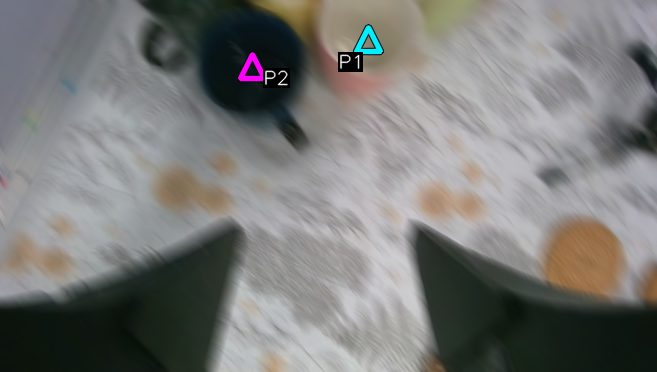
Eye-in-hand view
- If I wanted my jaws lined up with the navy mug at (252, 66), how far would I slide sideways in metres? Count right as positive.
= -0.079
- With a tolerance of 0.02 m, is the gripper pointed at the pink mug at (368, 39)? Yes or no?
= no
